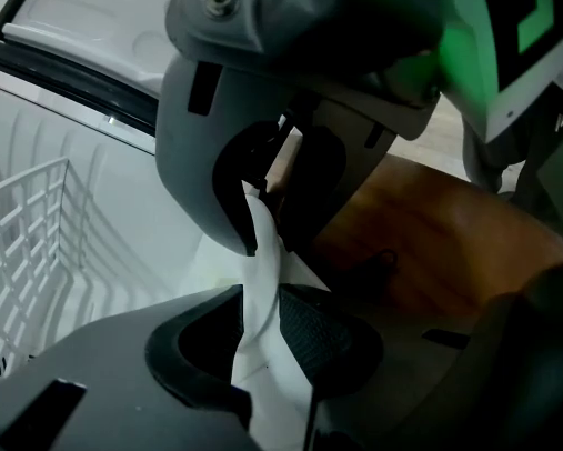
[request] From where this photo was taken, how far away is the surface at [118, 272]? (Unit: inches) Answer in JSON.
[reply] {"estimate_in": 5.8}
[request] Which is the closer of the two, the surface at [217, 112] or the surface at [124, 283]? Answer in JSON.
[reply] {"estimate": "surface at [217, 112]"}
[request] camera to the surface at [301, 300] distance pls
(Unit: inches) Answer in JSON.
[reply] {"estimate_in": 2.7}
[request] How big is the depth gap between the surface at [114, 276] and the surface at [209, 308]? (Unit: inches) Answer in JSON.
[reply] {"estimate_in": 3.5}
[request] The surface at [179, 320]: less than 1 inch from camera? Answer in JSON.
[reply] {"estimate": false}
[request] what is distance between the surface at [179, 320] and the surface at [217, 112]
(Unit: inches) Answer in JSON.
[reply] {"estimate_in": 2.7}
